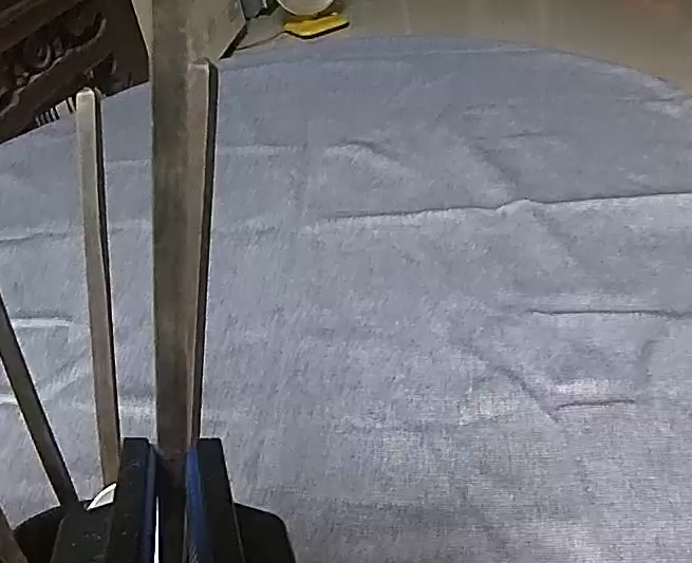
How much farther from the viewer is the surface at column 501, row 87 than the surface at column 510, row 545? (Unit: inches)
13.7
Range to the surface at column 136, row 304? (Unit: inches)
16.3
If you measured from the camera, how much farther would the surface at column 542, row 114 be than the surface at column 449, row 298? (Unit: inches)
6.7
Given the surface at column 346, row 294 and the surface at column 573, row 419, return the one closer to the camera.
surface at column 573, row 419
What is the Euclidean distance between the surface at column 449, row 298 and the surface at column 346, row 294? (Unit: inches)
2.5
